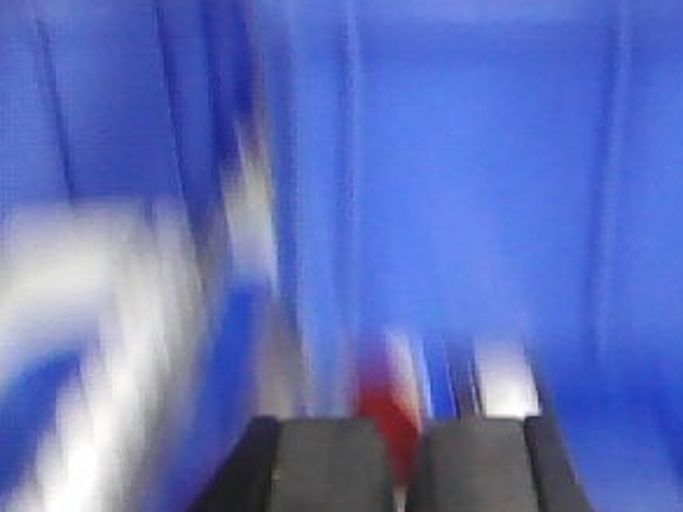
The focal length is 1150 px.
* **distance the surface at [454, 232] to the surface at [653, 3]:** 12.2 centimeters
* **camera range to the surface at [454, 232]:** 47.8 centimeters
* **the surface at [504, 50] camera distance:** 44.4 centimeters
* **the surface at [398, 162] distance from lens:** 46.2 centimeters
